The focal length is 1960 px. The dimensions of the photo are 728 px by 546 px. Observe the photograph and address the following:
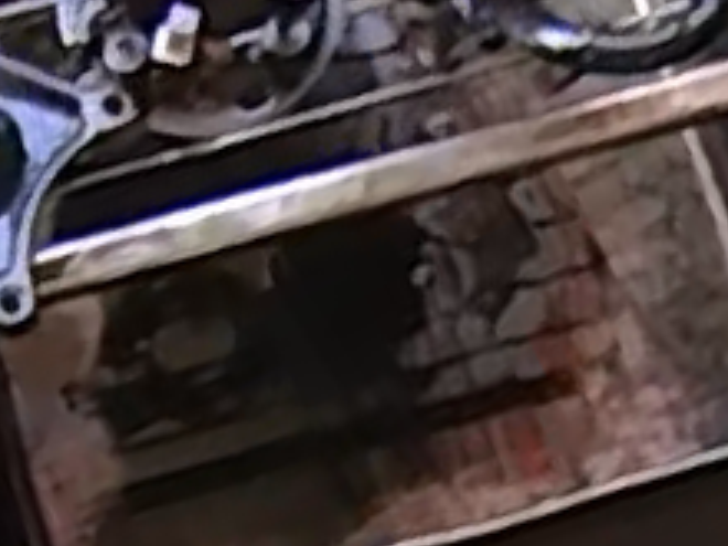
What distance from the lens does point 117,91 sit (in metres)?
0.502

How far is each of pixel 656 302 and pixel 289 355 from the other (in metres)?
0.207

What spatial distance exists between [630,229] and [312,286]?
0.191 m

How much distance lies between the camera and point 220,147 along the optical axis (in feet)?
1.686

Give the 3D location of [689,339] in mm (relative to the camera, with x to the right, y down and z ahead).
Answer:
(112, 23, 694)

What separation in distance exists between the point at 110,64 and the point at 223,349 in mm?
368

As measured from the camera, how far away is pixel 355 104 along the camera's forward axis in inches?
20.29

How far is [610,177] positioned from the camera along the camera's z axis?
2.312 ft

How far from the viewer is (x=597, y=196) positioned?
705 mm

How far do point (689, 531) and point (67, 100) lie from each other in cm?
25.1

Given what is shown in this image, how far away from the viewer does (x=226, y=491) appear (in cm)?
83.4

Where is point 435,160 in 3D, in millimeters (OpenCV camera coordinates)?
(18, -28, 506)

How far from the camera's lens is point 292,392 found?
0.851 metres

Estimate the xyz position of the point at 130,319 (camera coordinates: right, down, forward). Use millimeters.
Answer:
(-101, 20, 850)

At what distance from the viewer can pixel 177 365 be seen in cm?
85.3

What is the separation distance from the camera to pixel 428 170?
1.661 feet

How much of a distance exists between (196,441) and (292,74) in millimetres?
365
